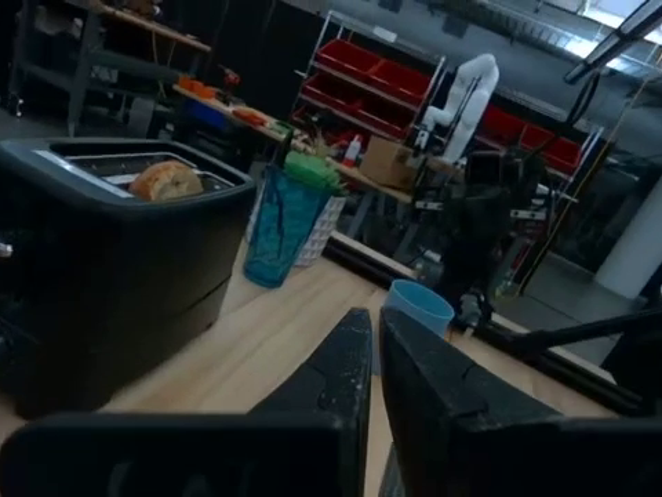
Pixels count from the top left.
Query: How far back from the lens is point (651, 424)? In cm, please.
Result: 3.5
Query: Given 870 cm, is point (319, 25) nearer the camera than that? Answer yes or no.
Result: yes
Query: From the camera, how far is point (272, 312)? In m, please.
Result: 0.563
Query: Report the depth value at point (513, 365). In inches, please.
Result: 28.4
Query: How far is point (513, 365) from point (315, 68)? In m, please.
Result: 4.400
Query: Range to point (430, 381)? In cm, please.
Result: 6.8
